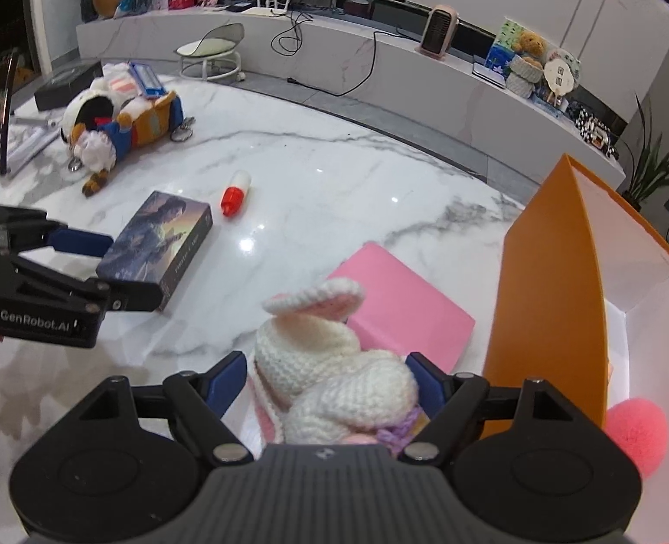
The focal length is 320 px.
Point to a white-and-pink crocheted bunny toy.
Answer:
(327, 362)

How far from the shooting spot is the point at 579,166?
0.717 ft

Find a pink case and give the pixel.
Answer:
[401,305]

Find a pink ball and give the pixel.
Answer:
(634,427)

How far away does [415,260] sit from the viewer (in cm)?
27.3

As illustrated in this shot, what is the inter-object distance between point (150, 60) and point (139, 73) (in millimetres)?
1785

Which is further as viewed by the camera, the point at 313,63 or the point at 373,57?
the point at 313,63

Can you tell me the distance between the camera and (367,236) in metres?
0.278

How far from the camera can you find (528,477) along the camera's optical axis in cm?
4.5

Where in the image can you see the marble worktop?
[354, 172]

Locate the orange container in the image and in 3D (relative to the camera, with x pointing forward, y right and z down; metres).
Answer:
(549,293), at (0.180, 0.141, 0.013)

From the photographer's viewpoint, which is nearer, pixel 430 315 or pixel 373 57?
pixel 430 315

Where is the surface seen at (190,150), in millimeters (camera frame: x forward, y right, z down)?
(311, -154, -133)

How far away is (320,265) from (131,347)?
154 mm

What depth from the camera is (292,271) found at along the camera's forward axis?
0.245 metres

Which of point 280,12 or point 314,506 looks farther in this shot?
point 280,12

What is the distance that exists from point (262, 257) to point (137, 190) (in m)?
0.152

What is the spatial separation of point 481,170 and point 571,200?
1.109m

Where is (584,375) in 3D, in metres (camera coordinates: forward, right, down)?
(0.112, 0.115, 0.046)

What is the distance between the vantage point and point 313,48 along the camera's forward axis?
1.162 metres

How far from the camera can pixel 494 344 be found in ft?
0.749

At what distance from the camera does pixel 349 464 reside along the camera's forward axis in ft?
0.175
